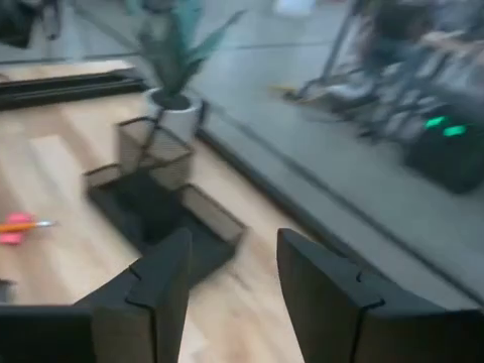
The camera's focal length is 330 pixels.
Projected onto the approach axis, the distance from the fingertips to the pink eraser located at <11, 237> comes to 9.1 inches.
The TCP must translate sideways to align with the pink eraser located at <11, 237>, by 9.1 inches to the left.
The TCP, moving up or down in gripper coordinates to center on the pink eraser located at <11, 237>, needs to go 5.3 inches down.
